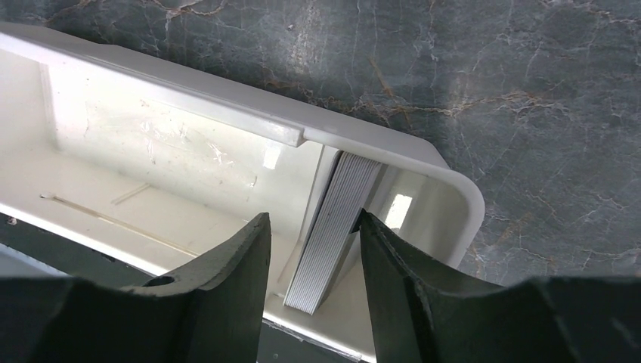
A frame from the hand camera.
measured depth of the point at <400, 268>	8.5 cm
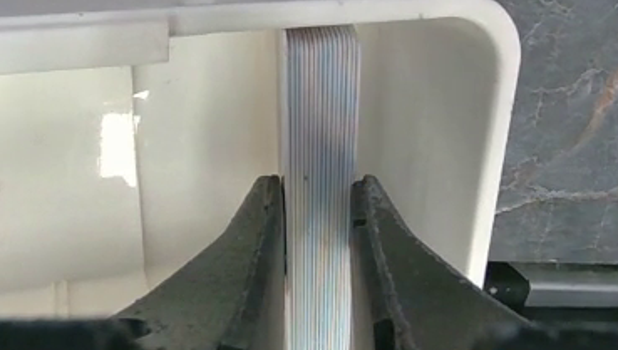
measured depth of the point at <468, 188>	15.8 cm
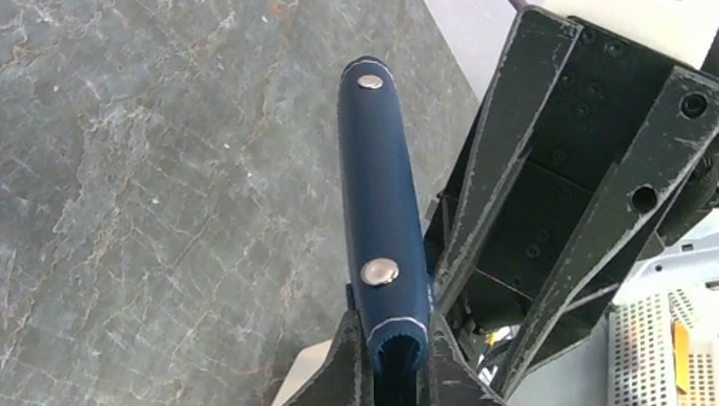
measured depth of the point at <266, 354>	38.9 cm
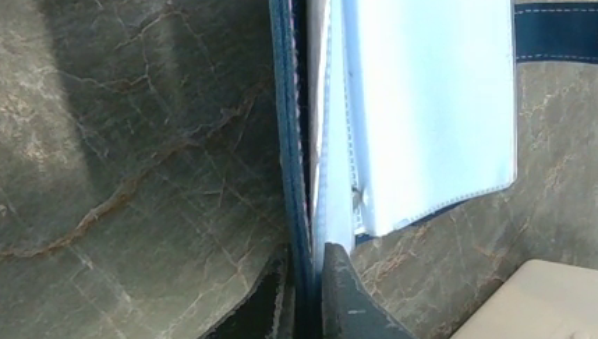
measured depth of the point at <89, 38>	12.7 cm
